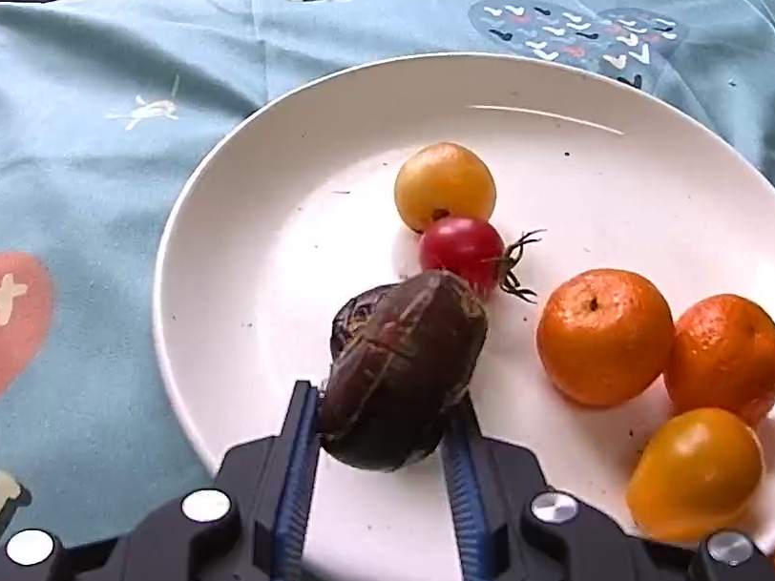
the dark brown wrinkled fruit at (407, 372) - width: 2.6 centimetres
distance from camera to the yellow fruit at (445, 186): 21.5 centimetres
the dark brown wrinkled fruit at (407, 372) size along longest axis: 3.8 centimetres
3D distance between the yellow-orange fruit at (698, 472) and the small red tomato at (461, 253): 10.6 centimetres
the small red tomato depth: 19.9 centimetres
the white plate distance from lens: 21.6 centimetres
